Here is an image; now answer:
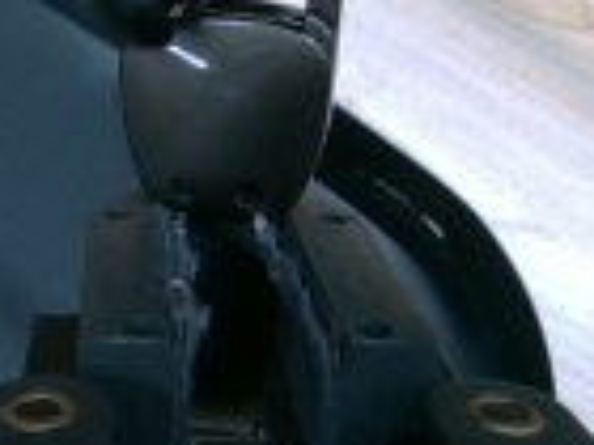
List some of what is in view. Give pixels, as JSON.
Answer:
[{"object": "dark metal clasp", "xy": [226, 112]}]

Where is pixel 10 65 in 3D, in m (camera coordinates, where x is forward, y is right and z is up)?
(0.259, -0.083, 0.046)

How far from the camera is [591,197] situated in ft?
0.944

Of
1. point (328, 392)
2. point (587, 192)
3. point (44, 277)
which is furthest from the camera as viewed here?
point (587, 192)

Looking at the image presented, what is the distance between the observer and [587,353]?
0.280 metres

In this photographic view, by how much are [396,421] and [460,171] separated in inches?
8.21

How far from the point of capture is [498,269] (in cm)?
25.3

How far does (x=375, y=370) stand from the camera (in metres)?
0.078

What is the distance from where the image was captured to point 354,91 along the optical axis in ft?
0.919

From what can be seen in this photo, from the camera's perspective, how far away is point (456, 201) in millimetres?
251

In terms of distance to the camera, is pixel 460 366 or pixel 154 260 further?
pixel 460 366

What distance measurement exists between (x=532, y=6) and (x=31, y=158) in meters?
0.157

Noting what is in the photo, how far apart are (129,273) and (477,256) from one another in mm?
185

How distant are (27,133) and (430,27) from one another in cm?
12.4

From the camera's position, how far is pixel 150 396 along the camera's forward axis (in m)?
0.078

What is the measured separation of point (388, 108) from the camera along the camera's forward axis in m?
0.281

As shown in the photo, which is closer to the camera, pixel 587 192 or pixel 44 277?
pixel 44 277

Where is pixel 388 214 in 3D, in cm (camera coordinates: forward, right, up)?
(27.1, 2.5, 0.2)
